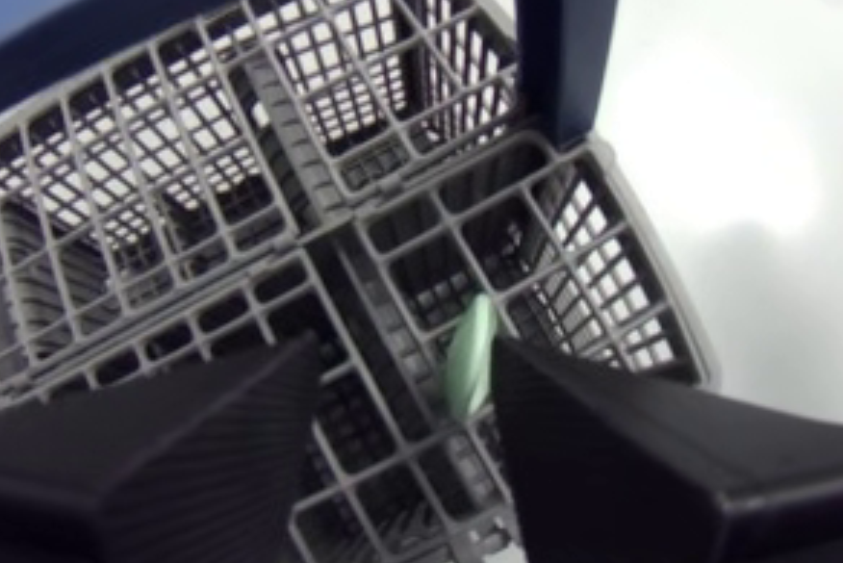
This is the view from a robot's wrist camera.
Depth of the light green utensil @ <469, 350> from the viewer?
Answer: 0.112 metres
